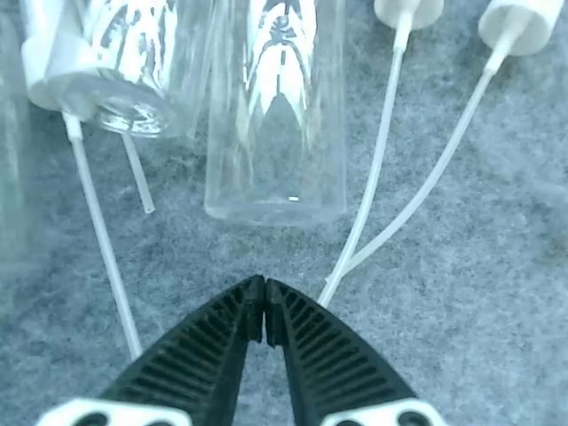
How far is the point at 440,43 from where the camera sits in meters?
0.15

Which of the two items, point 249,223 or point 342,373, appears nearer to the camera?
point 342,373

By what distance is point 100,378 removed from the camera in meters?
0.13

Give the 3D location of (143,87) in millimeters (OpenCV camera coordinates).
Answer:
(-41, -34, 109)

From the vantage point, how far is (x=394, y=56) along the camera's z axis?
0.482 feet

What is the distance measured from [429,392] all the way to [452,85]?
0.349 feet

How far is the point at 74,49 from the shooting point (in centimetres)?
10.5

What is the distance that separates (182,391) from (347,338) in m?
0.04

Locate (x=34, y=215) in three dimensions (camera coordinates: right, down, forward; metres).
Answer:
(-0.091, 0.001, 0.140)

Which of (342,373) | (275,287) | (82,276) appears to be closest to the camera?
(342,373)

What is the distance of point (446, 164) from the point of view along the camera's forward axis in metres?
0.14

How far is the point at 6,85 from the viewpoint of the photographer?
147mm

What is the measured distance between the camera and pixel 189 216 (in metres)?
0.14

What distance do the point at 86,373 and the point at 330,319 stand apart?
0.09 m

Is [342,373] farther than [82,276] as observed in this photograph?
No

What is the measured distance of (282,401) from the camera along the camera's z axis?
0.13m

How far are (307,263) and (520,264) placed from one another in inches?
2.83

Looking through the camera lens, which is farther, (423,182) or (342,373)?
(423,182)

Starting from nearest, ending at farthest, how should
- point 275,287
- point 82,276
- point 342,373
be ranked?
point 342,373, point 275,287, point 82,276

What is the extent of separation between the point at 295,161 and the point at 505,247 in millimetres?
78

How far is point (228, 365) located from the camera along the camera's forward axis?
87mm

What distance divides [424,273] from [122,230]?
105 millimetres

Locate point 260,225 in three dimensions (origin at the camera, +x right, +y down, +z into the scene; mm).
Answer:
(-12, 4, 138)
